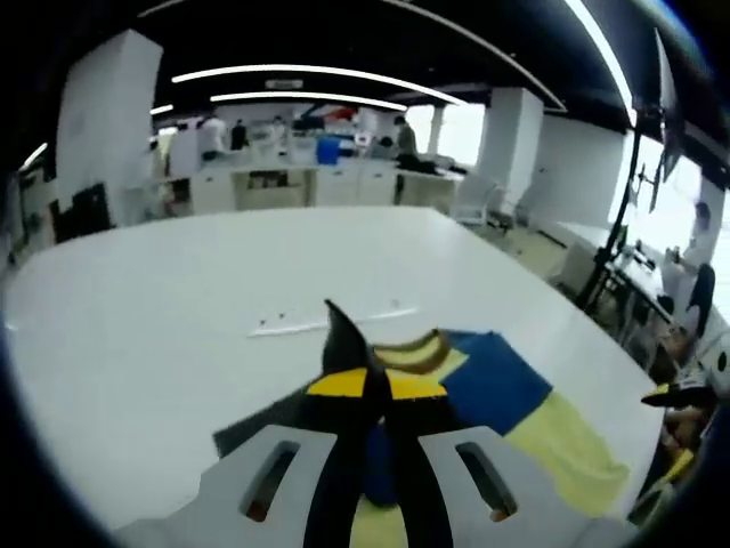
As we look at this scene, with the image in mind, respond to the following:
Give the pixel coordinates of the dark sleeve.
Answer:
(342, 343)

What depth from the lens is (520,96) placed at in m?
2.72

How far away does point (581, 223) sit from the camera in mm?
2977

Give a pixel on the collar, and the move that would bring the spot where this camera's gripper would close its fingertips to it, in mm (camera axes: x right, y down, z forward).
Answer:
(416,352), offset (63, 68, 205)

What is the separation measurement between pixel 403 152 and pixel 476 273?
13.263ft

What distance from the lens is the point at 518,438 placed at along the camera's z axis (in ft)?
0.67

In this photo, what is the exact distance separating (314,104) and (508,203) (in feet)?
16.73

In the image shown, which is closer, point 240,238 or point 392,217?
point 240,238

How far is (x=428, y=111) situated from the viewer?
16.752 feet

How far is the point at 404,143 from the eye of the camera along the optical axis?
4033 millimetres

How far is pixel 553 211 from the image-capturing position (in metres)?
3.45

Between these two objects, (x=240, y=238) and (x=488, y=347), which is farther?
(x=240, y=238)

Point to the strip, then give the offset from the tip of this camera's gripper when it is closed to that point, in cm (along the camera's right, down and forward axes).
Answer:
(293,324), offset (-12.0, 3.5, 22.5)

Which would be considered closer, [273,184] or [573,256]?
[573,256]

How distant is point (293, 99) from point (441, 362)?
6.66 meters

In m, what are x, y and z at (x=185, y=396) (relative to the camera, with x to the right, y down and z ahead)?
(-0.232, 0.157, 0.198)

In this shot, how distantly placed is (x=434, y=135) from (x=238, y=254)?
597.6 centimetres

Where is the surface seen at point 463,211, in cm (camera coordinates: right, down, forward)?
(93.0, -59.2, 236.6)

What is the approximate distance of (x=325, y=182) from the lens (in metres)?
2.05

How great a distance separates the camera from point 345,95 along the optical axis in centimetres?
503.5
